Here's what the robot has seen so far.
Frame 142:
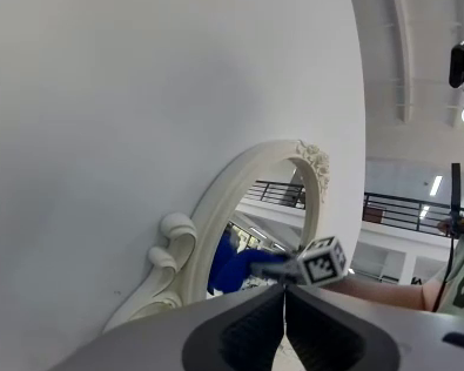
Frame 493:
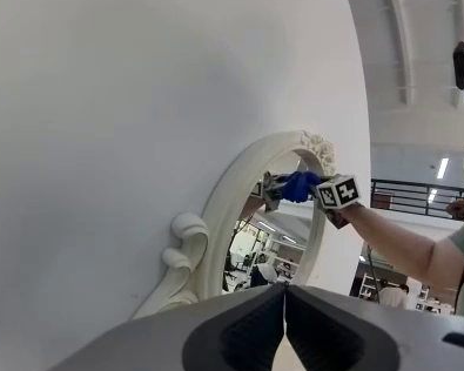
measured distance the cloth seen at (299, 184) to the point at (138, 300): 48.6 cm.
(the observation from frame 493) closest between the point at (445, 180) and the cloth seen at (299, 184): The cloth seen at (299, 184).
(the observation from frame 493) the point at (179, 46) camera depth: 28.2 cm.
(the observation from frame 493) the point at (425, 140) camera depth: 290.7 cm.
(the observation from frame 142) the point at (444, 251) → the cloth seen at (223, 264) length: 422.0 cm.
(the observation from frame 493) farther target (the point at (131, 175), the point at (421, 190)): The point at (421, 190).
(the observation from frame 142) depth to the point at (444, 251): 164.5 cm.
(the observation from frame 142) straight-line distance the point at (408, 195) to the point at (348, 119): 532.5 cm.
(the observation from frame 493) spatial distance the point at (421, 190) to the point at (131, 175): 477.5 cm.
